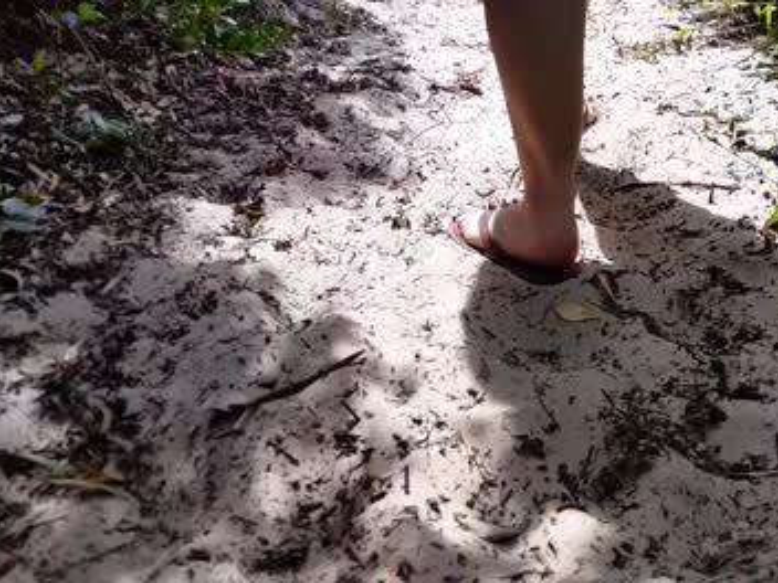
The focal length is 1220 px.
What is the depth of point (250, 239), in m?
1.72
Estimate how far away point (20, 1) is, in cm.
196.4
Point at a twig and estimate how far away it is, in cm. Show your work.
Location: (290, 387)
Edge pixels: (217, 416), (363, 356)
Size in the image = √((363 − 217)² + (416 − 356)²) = 158 px
Real size ≈ 19.0 cm
Depth = focal length × real size ÷ size in the image = 1220 × 19.0 ÷ 158 = 146.7 cm
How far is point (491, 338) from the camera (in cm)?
160.4
